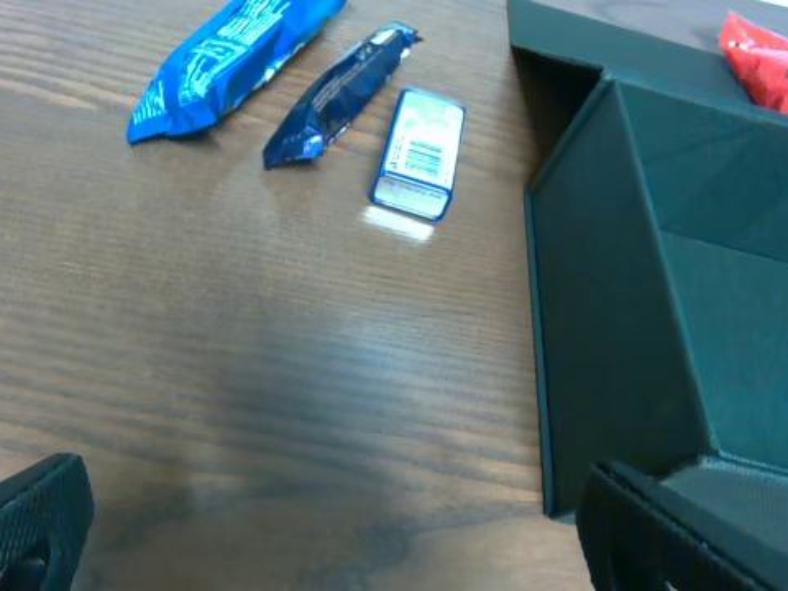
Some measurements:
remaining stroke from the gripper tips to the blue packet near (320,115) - 8.3 inches
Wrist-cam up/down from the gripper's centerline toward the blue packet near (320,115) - up
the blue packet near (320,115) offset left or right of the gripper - left: 0.2 inches
